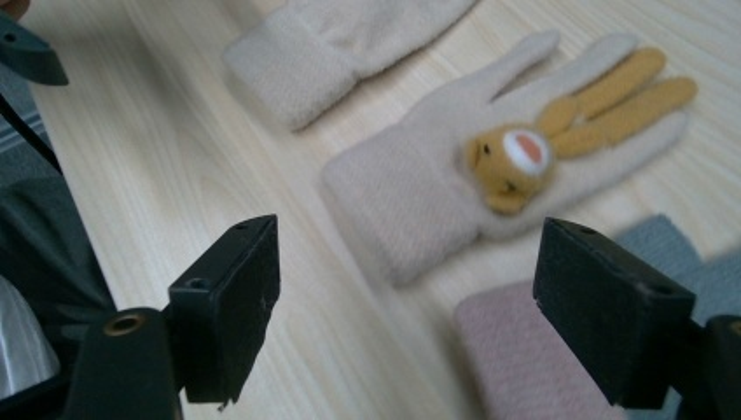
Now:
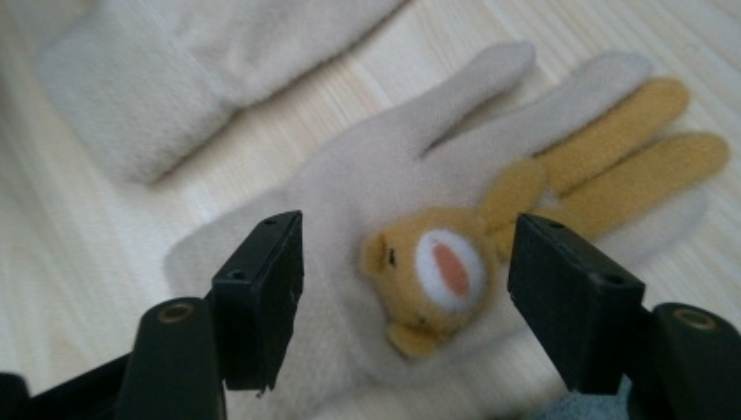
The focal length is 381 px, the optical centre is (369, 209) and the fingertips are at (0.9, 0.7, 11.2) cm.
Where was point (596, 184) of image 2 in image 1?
[612, 112]
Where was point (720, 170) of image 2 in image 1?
[694, 97]
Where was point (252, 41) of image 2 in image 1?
[370, 36]
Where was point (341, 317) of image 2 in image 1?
[453, 194]
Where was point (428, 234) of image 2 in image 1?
[509, 132]
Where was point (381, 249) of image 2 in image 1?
[477, 146]
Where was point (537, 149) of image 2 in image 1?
[569, 93]
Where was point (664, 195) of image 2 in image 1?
[659, 114]
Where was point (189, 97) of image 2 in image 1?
[332, 68]
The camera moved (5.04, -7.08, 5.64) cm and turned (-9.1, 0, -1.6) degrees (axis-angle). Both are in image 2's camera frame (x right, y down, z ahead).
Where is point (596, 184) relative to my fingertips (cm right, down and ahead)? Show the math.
Same point in image 1: (612, 112)
Lens distortion: small
Corrected for the turn = (612, 112) rotated by (9.1, 0, 1.6) degrees = (629, 52)
Parallax in y = 52 − 184 = -132 px
Pixels from centre = 52 − 209 = -157 px
Depth = (focal length × move down − pixels from centre × move ahead) ÷ parallax = (381 × (-7.08) − (-157) × 5.64) ÷ (-132) = (-2697.48 − (-885.48)) ÷ (-132) = -1812 ÷ (-132) = 13.7 cm
Right of the camera = (x − centre x) × depth ÷ focal length = (596 − 369) × 13.7 ÷ 381 = 8.2 cm
Down from the camera = (y − centre y) × depth ÷ focal length = (184 − 209) × 13.7 ÷ 381 = -0.9 cm
From the fingertips = (right, down, depth) − fingertips = (8.2, -0.9, 13.7) − (0.9, 0.7, 11.2) = (7.3, -1.6, 2.5) cm
If I closed now, would that point be between the fingertips? no
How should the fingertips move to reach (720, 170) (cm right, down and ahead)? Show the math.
Same point in image 1: (694, 97)
Lens distortion: small
Corrected for the turn = (694, 97) rotated by (9.1, 0, 1.6) degrees = (718, 37)
Parallax in y = 37 − 170 = -133 px
Pixels from centre = 37 − 209 = -172 px
Depth = (focal length × move down − pixels from centre × move ahead) ÷ parallax = (381 × (-7.08) − (-172) × 5.64) ÷ (-133) = (-2697.48 − (-970.08)) ÷ (-133) = -1727.4 ÷ (-133) = 13.0 cm
Right of the camera = (x − centre x) × depth ÷ focal length = (720 − 369) × 13.0 ÷ 381 = 12.0 cm
Down from the camera = (y − centre y) × depth ÷ focal length = (170 − 209) × 13.0 ÷ 381 = -1.3 cm
From the fingertips = (right, down, depth) − fingertips = (12.0, -1.3, 13.0) − (0.9, 0.7, 11.2) = (11.1, -2.0, 1.8) cm
If I closed now, would that point be between the fingertips? no
